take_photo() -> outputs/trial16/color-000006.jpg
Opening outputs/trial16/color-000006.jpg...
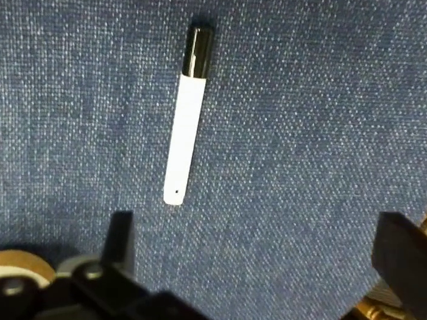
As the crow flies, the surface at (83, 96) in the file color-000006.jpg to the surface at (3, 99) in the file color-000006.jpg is 2.2 in.
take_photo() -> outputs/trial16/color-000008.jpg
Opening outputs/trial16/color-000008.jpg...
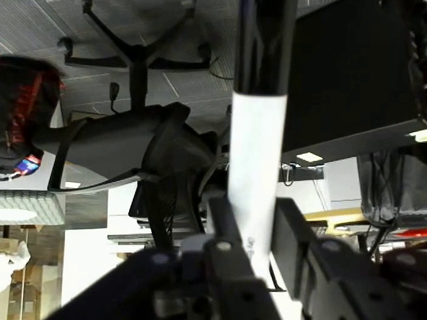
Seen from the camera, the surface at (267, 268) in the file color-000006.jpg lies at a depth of 16.6 in.
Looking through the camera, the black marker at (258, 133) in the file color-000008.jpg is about 5.9 in away.
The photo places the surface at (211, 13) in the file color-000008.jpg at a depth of 64.8 in.
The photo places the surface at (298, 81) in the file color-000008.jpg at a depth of 67.8 in.
